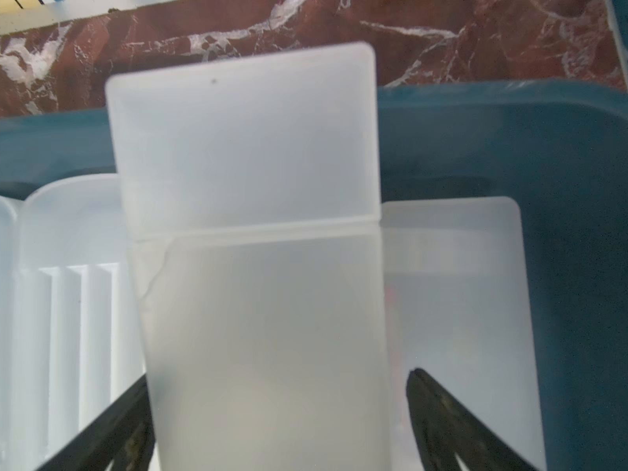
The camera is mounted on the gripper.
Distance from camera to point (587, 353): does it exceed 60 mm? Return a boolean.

true

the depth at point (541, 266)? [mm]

Close to 137 mm.

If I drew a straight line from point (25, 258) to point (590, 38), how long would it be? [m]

The distance is about 0.328 m.

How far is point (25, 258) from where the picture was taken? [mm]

104 mm or so.

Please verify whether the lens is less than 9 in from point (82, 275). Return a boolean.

true

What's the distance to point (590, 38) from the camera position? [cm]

I'd estimate 18.1 cm.

